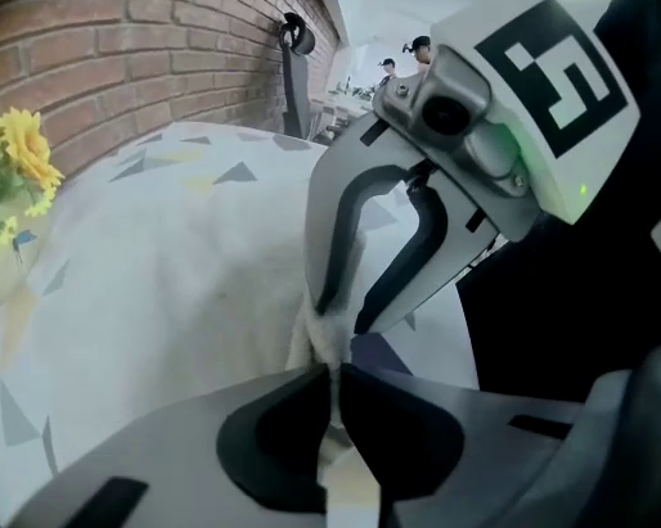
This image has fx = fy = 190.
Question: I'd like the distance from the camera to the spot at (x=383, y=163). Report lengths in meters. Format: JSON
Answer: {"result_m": 0.105}

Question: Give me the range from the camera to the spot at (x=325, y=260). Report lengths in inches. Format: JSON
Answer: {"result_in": 4.7}

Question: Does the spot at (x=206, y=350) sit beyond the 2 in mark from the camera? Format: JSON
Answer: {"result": true}

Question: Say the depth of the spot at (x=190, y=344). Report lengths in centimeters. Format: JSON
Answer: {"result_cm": 10.5}

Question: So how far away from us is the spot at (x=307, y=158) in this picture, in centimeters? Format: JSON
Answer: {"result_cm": 33.5}

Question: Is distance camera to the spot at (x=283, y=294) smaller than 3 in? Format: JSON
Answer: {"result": false}

